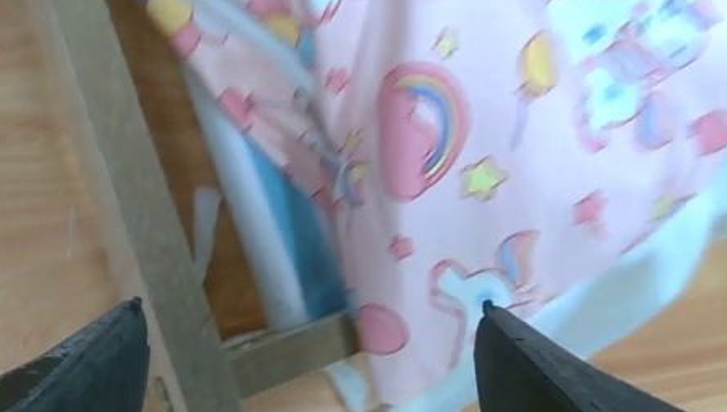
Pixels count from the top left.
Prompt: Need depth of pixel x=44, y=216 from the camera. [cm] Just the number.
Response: 29.1

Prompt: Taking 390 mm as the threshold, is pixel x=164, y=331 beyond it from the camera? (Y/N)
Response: N.

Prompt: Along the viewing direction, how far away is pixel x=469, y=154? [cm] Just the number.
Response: 18.6

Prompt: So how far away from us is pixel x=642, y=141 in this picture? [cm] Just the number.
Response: 20.3

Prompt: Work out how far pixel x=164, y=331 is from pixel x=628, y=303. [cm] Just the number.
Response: 15.2

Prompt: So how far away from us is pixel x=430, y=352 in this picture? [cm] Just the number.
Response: 19.2

